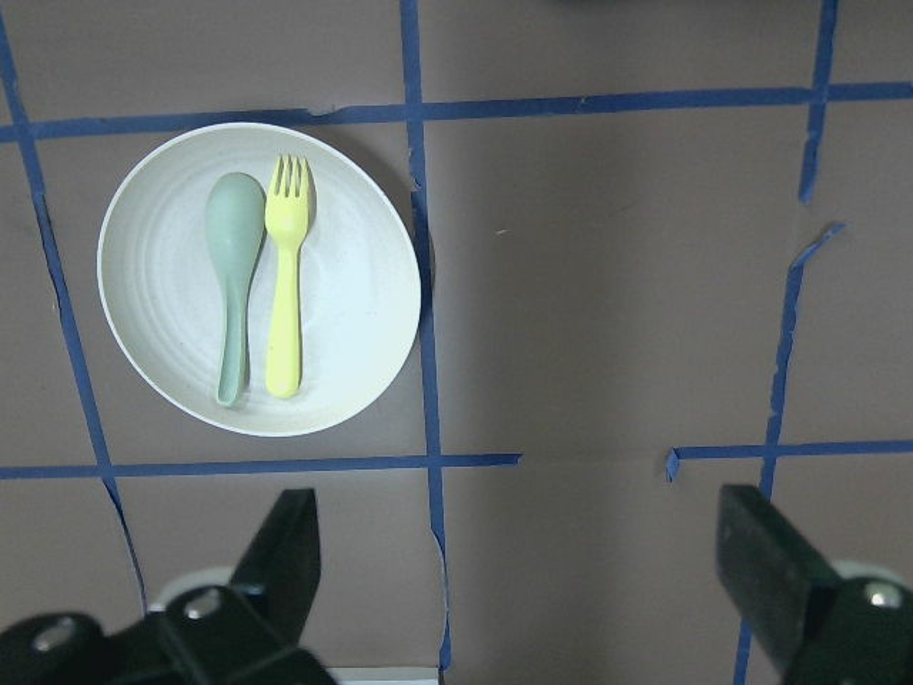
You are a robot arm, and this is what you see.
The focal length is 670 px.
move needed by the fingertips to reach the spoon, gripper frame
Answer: 166 mm left, 26 mm up and 268 mm forward.
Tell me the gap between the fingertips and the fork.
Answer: 302 mm.
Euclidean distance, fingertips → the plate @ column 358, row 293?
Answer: 296 mm.
